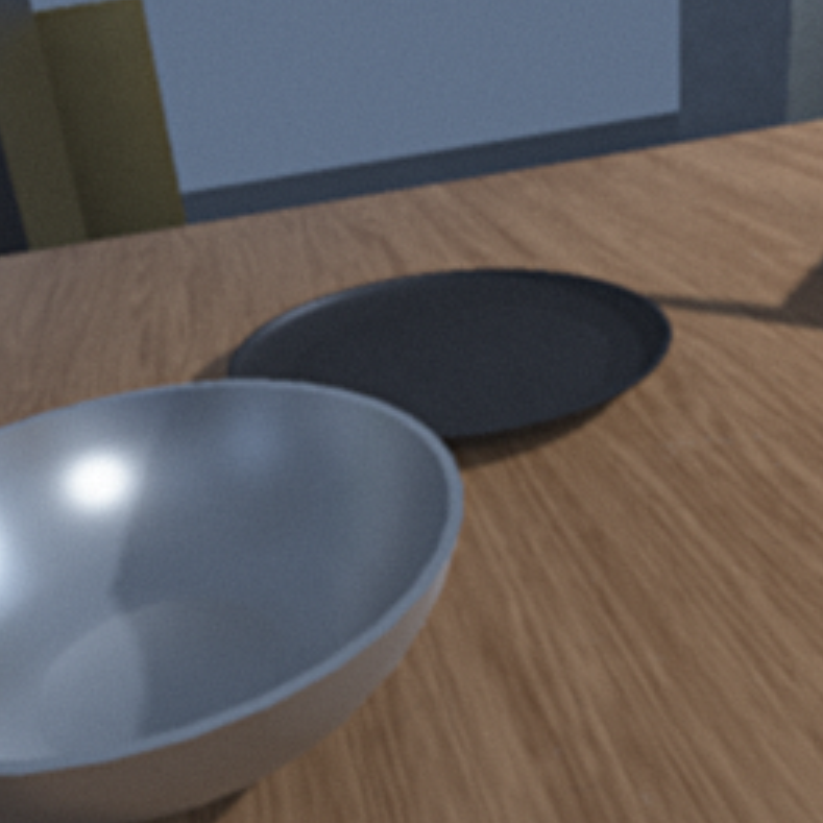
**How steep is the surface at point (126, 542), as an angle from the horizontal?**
41°

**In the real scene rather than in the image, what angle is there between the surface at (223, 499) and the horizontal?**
48°

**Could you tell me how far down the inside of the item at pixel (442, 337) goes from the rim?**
0.9 centimeters

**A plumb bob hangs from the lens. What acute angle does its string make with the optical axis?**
65°

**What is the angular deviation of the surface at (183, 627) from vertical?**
90°

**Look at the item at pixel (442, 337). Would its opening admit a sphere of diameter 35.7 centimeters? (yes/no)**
no

